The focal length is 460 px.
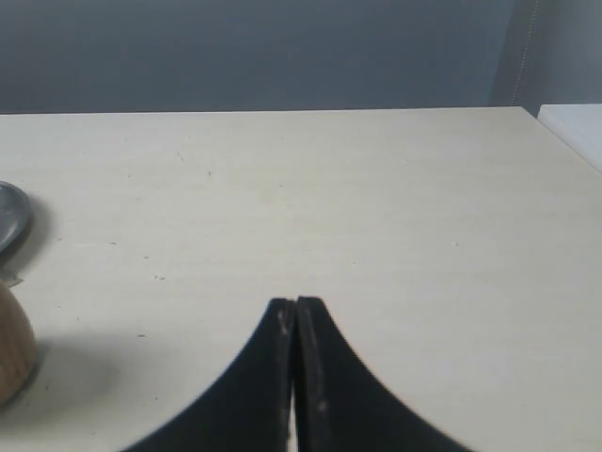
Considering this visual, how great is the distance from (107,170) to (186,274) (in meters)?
0.21

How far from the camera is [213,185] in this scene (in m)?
0.50

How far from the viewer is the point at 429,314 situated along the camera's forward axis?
0.35m

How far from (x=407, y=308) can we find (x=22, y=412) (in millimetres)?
267

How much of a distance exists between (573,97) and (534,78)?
0.08m

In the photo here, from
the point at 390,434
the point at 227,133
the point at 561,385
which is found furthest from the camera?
the point at 227,133

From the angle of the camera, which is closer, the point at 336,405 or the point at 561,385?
the point at 336,405

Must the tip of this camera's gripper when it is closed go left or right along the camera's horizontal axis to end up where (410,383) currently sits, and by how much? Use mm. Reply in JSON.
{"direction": "right", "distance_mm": 72}

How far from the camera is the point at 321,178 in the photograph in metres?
0.52

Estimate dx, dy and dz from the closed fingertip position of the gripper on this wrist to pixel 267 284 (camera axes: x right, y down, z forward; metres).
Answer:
(-0.026, 0.031, 0.257)

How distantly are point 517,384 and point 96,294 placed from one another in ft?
1.02

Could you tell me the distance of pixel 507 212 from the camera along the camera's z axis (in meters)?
0.47

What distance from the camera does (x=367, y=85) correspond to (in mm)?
913

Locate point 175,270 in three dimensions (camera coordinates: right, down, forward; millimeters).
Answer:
(-105, 53, 391)

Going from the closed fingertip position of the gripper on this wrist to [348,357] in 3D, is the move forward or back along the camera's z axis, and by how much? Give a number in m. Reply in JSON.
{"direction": "back", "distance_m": 0.033}

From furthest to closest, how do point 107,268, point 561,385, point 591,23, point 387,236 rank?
point 591,23 → point 387,236 → point 107,268 → point 561,385

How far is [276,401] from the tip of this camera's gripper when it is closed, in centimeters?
4.9

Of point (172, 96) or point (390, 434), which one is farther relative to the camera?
point (172, 96)

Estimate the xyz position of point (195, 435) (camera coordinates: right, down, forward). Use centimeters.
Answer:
(-1.4, 3.0, 6.2)

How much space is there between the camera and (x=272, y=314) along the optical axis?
10.4cm

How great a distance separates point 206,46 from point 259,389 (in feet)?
2.86

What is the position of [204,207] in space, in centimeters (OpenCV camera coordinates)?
(-9.6, 0.0, 46.8)

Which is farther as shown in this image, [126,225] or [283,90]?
[283,90]

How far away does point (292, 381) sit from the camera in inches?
3.49

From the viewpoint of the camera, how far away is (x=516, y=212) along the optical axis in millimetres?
465

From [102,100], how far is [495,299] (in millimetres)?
827

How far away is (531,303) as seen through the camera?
363 mm
